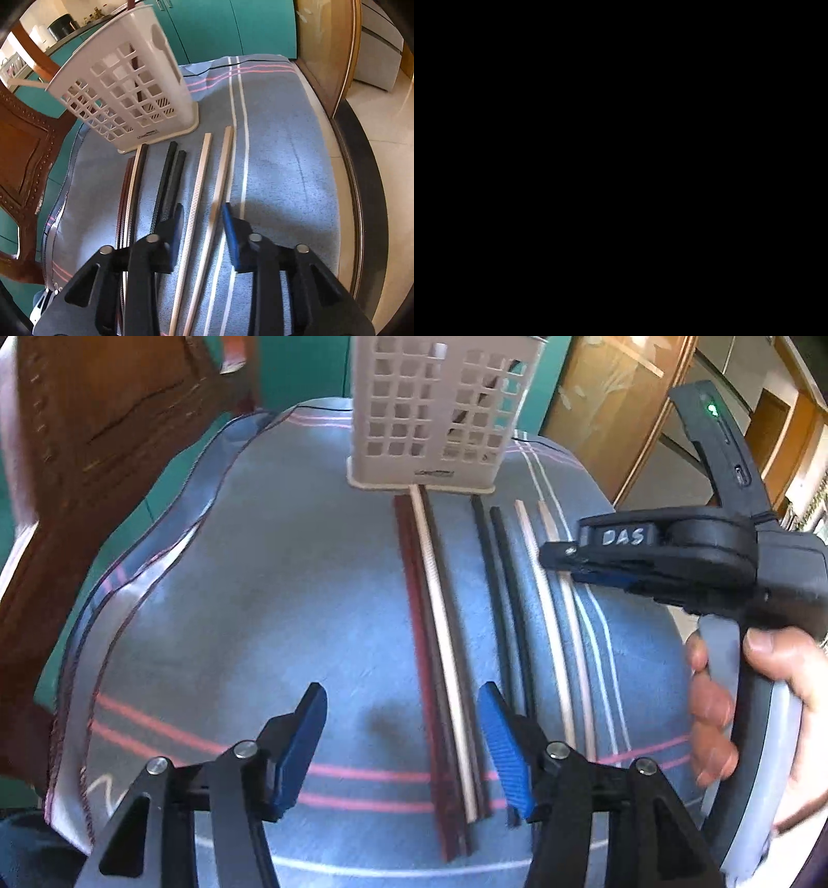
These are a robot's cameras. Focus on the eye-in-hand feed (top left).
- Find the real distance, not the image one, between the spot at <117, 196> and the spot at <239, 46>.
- Around 47.0 inches
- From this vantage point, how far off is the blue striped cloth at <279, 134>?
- Around 5.6 inches
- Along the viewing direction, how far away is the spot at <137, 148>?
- Around 7.9 inches
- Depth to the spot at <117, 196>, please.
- Around 7.1 inches
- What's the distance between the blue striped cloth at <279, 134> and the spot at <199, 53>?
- Around 46.2 inches
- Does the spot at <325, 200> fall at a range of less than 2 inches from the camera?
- No
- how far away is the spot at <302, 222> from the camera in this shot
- Around 4.0 inches
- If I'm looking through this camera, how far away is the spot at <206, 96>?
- Around 8.3 inches
